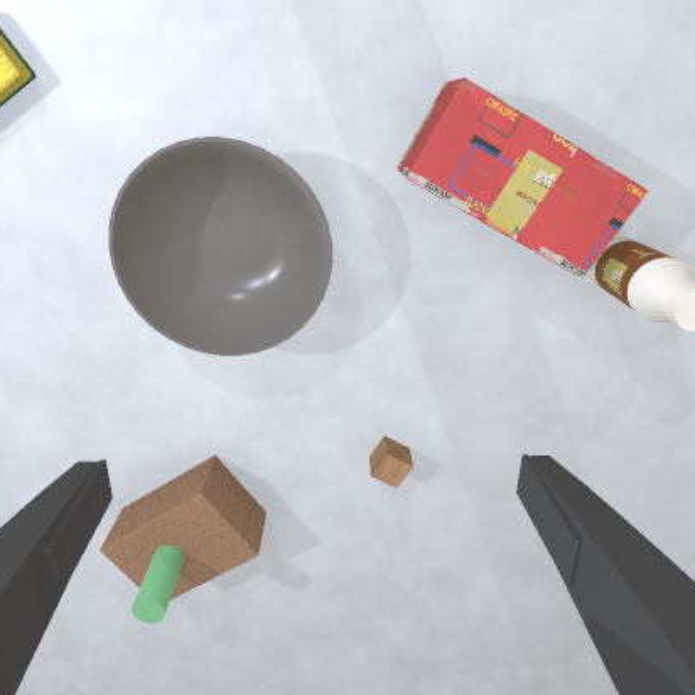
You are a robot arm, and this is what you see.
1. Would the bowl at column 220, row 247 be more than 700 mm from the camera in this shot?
No.
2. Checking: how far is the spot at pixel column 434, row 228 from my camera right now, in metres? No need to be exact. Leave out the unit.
0.43
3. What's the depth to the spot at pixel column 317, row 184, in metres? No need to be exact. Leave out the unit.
0.41
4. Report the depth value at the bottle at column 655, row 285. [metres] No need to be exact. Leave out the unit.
0.36
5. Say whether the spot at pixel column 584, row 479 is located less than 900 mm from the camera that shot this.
Yes.
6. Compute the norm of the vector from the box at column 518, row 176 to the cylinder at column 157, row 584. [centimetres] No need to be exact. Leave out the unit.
44
